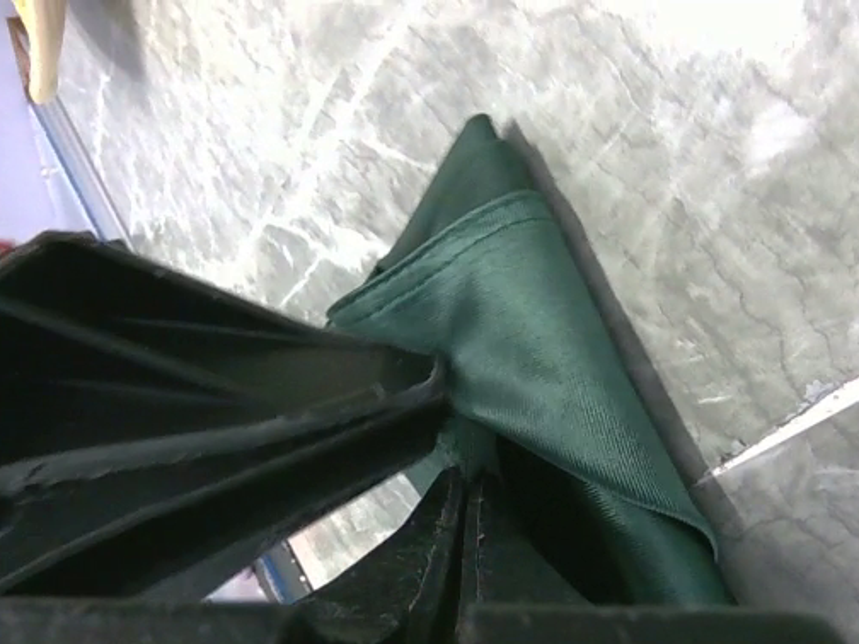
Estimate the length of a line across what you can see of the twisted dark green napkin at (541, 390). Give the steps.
True size ≈ 4.4 cm
Opposite edges: (440, 445), (616, 351)
Size in pixels = sqrt((616 - 440)^2 + (445 - 351)^2) = 200 px
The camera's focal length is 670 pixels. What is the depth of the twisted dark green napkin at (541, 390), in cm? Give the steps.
Distance = focal length * true size / size in pixels = 670 * 4.4 / 200 = 14.7 cm
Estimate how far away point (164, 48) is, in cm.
28.2
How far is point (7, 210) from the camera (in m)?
0.655
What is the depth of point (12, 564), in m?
0.094
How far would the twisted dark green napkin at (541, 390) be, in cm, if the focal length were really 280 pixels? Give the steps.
Distance = focal length * true size / size in pixels = 280 * 4.4 / 200 = 6.2 cm
